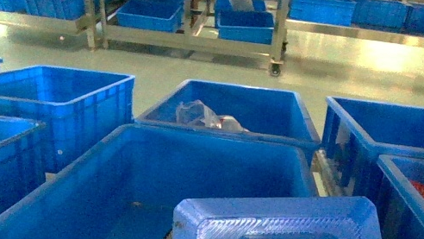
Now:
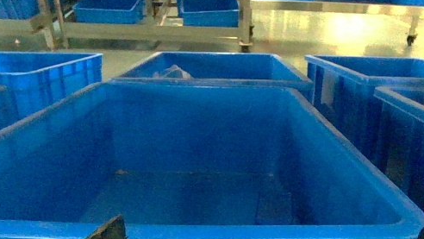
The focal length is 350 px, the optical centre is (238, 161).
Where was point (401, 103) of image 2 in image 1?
[397, 182]
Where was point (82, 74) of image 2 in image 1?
[114, 97]
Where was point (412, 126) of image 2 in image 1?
[403, 206]
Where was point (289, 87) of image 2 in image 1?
[297, 147]
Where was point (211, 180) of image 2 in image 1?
hidden
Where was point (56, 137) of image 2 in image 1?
[81, 186]
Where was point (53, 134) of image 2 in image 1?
[79, 184]
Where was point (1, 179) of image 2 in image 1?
[32, 234]
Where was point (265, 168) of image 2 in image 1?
hidden
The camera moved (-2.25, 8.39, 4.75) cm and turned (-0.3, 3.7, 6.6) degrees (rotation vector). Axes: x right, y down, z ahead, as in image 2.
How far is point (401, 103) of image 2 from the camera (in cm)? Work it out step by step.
In image 1: (397, 182)
Lens distortion: small
Without the rotation = (397, 182) rotated by (0.3, -3.7, -6.6) degrees = (372, 163)
Disparity in y = 163 - 103 = 60 px
Pixels from centre = 163 - 161 = 2 px
Depth = (focal length * move down - pixels from centre * move ahead) / disparity = (350 * 8.39 - 2 * 4.75) / 60 = (2936.5 - 9.5) / 60 = 2927 / 60 = 48.8 cm
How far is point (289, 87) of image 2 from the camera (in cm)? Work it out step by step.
In image 1: (297, 147)
Lens distortion: small
Without the rotation = (297, 147) rotated by (0.3, -3.7, -6.6) degrees = (272, 140)
Disparity in y = 140 - 87 = 53 px
Pixels from centre = 140 - 161 = -21 px
Depth = (focal length * move down - pixels from centre * move ahead) / disparity = (350 * 8.39 - (-21) * 4.75) / 53 = (2936.5 - (-99.75)) / 53 = 3036.25 / 53 = 57.3 cm
